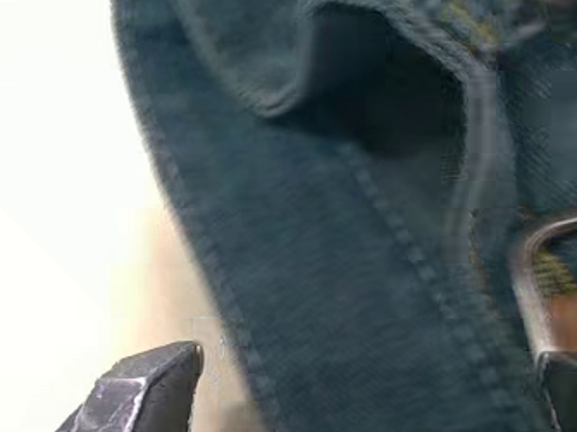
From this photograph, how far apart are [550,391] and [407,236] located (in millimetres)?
35

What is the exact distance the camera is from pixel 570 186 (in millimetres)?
112

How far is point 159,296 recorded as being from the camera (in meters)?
0.128

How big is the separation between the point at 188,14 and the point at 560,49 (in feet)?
0.243

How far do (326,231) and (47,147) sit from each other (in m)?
0.069

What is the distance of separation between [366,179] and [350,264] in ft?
0.058

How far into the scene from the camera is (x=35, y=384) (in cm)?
11.4

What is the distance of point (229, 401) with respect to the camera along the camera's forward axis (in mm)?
117

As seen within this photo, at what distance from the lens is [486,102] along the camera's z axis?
0.101 meters

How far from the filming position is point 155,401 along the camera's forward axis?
3.14 inches

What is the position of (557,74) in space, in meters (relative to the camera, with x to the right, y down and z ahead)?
(0.046, -0.024, 0.116)

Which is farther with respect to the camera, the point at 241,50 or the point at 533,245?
the point at 241,50

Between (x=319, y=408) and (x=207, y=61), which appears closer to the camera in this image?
(x=319, y=408)

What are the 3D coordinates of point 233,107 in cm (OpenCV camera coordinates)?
(-1.1, -2.2, 14.1)

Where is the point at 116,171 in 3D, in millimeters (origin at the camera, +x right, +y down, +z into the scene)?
(-37, -9, 149)

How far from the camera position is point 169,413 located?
3.48 inches

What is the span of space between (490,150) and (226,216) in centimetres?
5.2

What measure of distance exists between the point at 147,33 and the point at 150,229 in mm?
43

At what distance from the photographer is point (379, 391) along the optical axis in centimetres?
10.4

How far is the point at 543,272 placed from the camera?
11.1 cm
